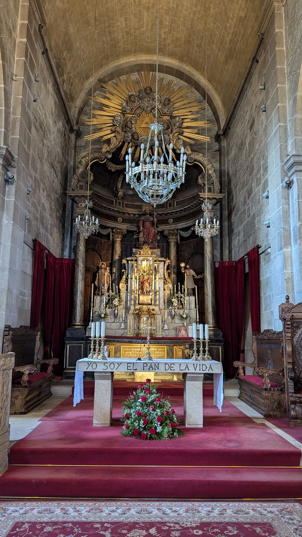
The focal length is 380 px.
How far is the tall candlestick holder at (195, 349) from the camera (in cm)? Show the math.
Edges: (194, 338), (194, 361)
Actual span ≈ 37.6 cm
Span in the image = 361 - 338 = 23 px
Depth = focal length * actual span / span in the image = 380 * 37.6 / 23 = 621.2 cm
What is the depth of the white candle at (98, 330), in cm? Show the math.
Edges: (98, 321), (97, 337)
Actual span ≈ 25.8 cm
Span in the image = sqrt((98 - 97)^2 + (337 - 321)^2) = 16 px
Depth = focal length * actual span / span in the image = 380 * 25.8 / 16 = 612.8 cm
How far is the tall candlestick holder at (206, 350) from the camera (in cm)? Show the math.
Edges: (204, 339), (208, 360)
Actual span ≈ 35.1 cm
Span in the image = sqrt((208 - 204)^2 + (360 - 339)^2) = 21 px
Depth = focal length * actual span / span in the image = 380 * 35.1 / 21 = 635.1 cm
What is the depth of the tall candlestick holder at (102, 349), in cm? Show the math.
Edges: (100, 337), (102, 359)
Actual span ≈ 36.3 cm
Span in the image = sqrt((102 - 100)^2 + (359 - 337)^2) = 22 px
Depth = focal length * actual span / span in the image = 380 * 36.3 / 22 = 627.0 cm
